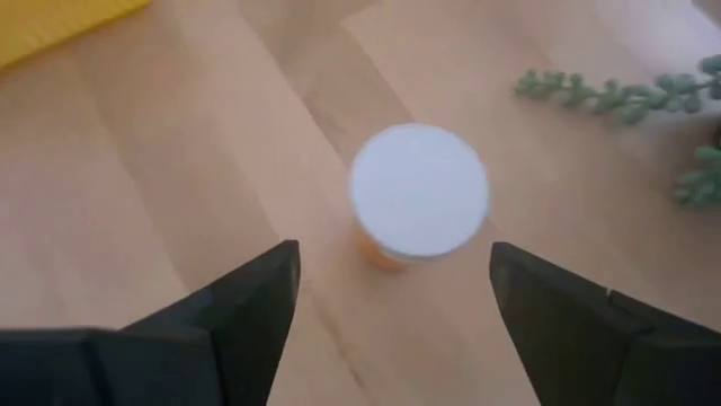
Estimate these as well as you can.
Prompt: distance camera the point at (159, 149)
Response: The distance from the camera to the point at (159, 149) comes out to 7.0 in.

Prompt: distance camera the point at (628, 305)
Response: The distance from the camera to the point at (628, 305) comes out to 2.6 in.

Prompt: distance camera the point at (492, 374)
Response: The distance from the camera to the point at (492, 374) comes out to 5.4 in.

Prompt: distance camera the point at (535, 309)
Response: The distance from the camera to the point at (535, 309) comes out to 3.2 in.

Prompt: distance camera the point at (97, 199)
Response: The distance from the camera to the point at (97, 199) comes out to 6.5 in.

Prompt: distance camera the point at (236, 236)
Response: The distance from the camera to the point at (236, 236) comes out to 6.3 in.

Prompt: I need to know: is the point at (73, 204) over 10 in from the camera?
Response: No

